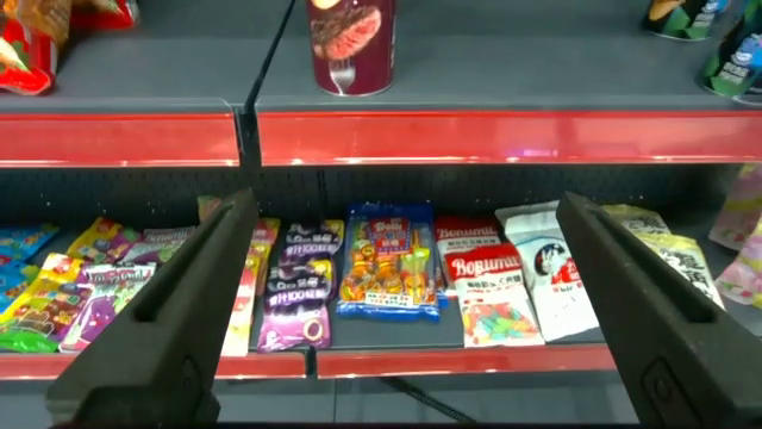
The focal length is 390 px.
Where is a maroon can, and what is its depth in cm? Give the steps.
Position in the image: (350, 23)
Endpoints: (312, 48), (393, 48)
Size in pixels = 393 - 312 = 81 px
True size ≈ 6.1 cm
Depth = focal length · true size / size in pixels = 390 · 6.1 / 81 = 29.4 cm
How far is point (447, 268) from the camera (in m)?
0.662
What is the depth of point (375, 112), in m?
0.295
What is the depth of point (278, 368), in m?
0.594
